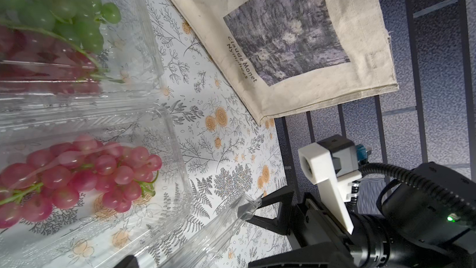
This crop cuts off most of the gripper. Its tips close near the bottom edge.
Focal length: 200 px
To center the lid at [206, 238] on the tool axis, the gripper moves 1.6 in to the left and 7.1 in down.
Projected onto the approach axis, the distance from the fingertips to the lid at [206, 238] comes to 6.6 in.
